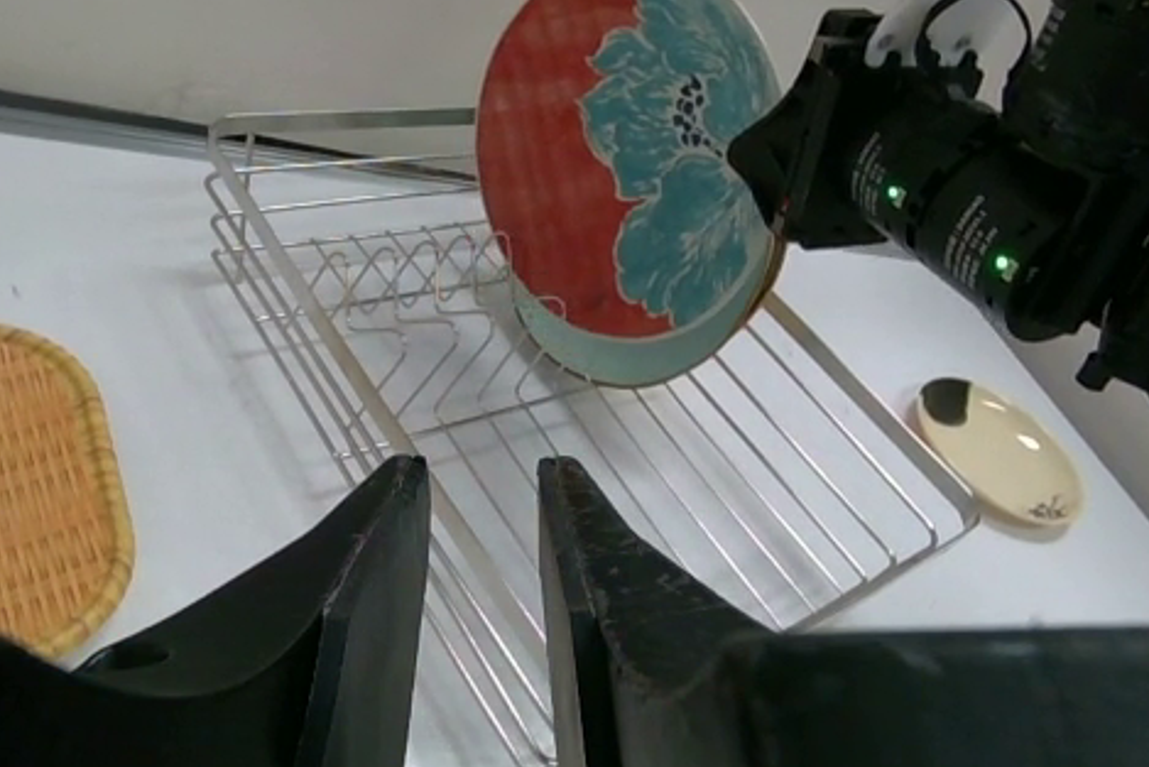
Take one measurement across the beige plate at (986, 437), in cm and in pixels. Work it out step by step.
Physical size ≈ 14.9 cm
Opposite edges: (930, 382), (1068, 521)
Size in the image = √((1068 − 930)² + (521 − 382)²) = 196 px
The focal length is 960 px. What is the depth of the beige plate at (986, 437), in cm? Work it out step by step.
Depth = focal length × physical size / size in the image = 960 × 14.9 / 196 = 73.0 cm
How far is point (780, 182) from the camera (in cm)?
45.0
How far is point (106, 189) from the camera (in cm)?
62.6
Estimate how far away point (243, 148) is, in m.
0.711
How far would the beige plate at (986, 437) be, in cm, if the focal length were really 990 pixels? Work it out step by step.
Depth = focal length × physical size / size in the image = 990 × 14.9 / 196 = 75.3 cm
